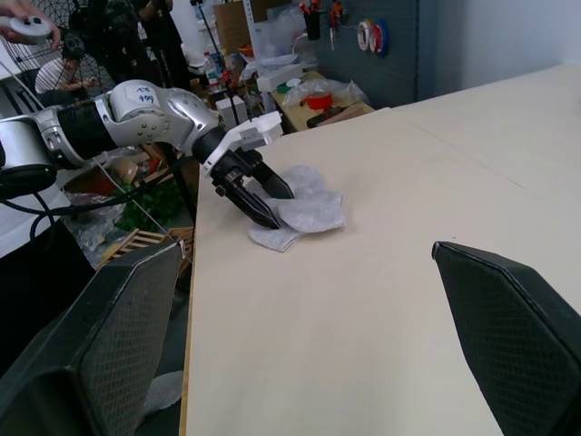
Which of the spot at pixel (119, 304) and the spot at pixel (475, 253) is at the greater distance from the camera?
Answer: spot at pixel (475, 253)
Please report the distance between the lens and the spot at pixel (88, 127). Give it in millimeters. Digits only.
Answer: 354
If you measured straight from the spot at pixel (490, 170) to the spot at pixel (119, 304) with a ruler, what would you get? Give it in millimeters. Digits only.
Answer: 466
For this image, is the spot at pixel (241, 191) less than 300 millimetres away from the camera? (yes/no)
Answer: no
depth of the spot at pixel (303, 237)
Give it in millimeters. Digits only.
Answer: 391
camera to the spot at pixel (366, 256) distance pls
Give it in millimeters. Digits only.
Answer: 344
Could you estimate how far the spot at pixel (490, 170) is from the camera? Give it in millimeters. Digits only.
Answer: 433
